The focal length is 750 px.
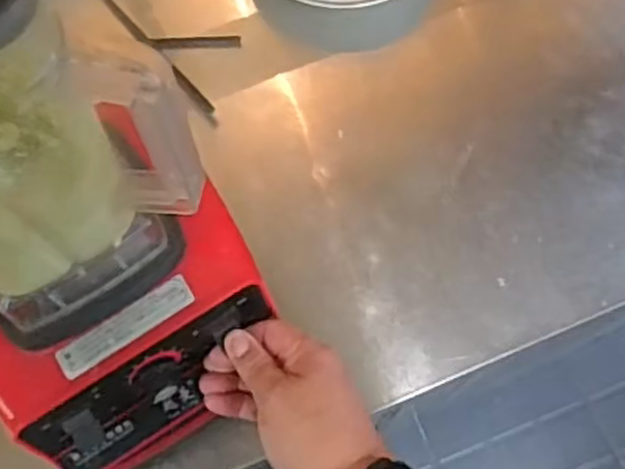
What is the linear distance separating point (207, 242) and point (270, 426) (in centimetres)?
12.1

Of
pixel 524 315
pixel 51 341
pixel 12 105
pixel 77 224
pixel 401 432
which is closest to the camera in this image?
pixel 12 105

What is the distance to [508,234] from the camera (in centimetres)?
65.4

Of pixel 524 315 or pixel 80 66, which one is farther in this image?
pixel 524 315

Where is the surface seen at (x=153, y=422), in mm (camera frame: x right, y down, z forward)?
(-109, 128, 522)

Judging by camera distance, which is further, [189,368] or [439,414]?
[439,414]

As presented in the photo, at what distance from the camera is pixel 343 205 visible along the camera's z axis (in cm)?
65.9

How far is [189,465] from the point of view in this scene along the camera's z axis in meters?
0.604

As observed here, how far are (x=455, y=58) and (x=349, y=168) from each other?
0.155 m

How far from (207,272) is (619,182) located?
401 millimetres

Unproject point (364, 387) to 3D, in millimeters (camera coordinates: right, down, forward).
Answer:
(43, 127, 635)

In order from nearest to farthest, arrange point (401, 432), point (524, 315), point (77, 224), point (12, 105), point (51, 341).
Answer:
point (12, 105), point (77, 224), point (51, 341), point (524, 315), point (401, 432)

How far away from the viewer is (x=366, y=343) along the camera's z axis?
63.9cm

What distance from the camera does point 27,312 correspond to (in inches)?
17.83

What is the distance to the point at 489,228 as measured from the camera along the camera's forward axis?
653 millimetres

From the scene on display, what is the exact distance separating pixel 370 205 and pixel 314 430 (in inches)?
10.36

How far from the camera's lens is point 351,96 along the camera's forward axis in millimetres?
688

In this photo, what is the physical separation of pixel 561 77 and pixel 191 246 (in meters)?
0.419

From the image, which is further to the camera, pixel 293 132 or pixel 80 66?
pixel 293 132

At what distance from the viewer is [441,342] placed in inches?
24.73

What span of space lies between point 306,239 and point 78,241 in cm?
27.9

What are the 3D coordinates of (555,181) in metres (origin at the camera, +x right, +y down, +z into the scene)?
(0.217, -0.048, 0.674)

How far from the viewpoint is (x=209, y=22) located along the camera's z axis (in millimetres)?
949
